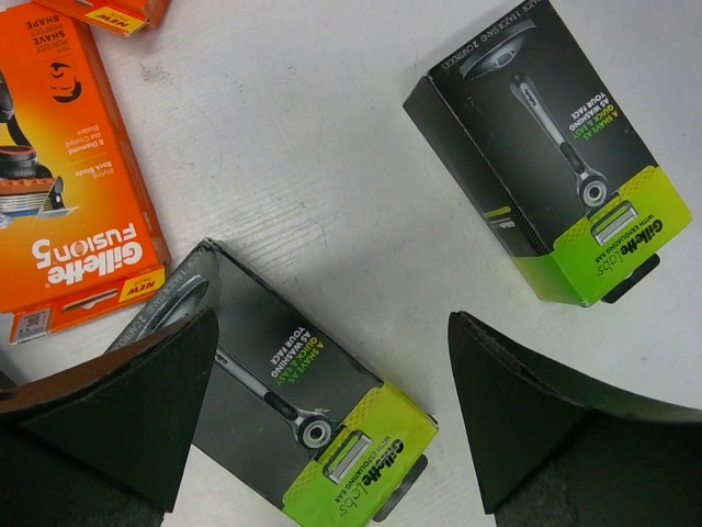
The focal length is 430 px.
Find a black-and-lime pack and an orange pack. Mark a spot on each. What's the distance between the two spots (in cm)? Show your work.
Black-and-lime pack: pixel (518, 114), depth ≈ 26.5 cm
Orange pack: pixel (81, 238), depth ≈ 26.6 cm
Offset in the image plane ≈ 28.2 cm
Depth offset = 26.6 - 26.5 = 0.1 cm
Straight-line distance = √(offset in the image plane² + depth offset²) = √(28.2² + 0.1²) = 28.2 cm
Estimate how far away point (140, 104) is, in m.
0.291
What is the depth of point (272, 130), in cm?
30.2
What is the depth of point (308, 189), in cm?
30.5
